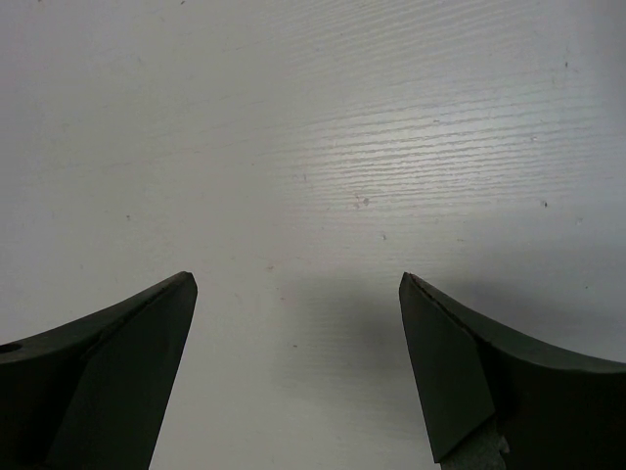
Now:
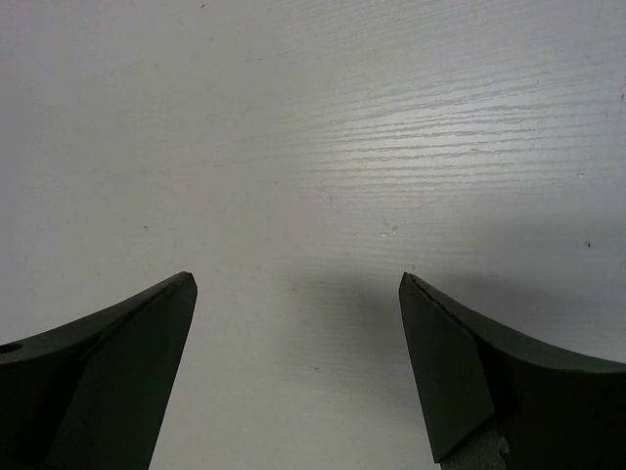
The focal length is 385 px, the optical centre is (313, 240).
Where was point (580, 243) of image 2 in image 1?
[537, 203]
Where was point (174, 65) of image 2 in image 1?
[156, 58]
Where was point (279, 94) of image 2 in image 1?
[254, 80]
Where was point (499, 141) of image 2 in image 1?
[458, 111]
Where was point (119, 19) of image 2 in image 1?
[104, 18]
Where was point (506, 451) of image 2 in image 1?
on the gripper
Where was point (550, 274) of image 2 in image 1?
[512, 235]
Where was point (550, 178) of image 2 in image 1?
[506, 143]
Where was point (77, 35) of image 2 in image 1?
[64, 35]
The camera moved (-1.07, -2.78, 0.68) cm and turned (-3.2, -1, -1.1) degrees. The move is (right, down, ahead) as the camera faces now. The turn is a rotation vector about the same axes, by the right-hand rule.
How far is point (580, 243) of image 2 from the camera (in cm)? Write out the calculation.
Same point in image 1: (537, 203)
Lens distortion: small
Without the rotation = (537, 203) rotated by (3.2, 1, 1.1) degrees = (549, 185)
Disparity in y = 185 - 243 = -58 px
Pixels from centre = 185 - 240 = -55 px
Depth = (focal length · move down - pixels from centre · move ahead) / disparity = (385 · (-2.78) - (-55) · 0.68) / (-58) = (-1070.3 - (-37.4)) / (-58) = -1032.9 / (-58) = 17.8 cm
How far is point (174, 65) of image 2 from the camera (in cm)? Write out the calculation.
Same point in image 1: (156, 58)
Lens distortion: small
Without the rotation = (156, 58) rotated by (3.2, 1, 1.1) degrees = (163, 29)
Disparity in y = 29 - 65 = -36 px
Pixels from centre = 29 - 240 = -211 px
Depth = (focal length · move down - pixels from centre · move ahead) / disparity = (385 · (-2.78) - (-211) · 0.68) / (-36) = (-1070.3 - (-143.48)) / (-36) = -926.82 / (-36) = 25.7 cm
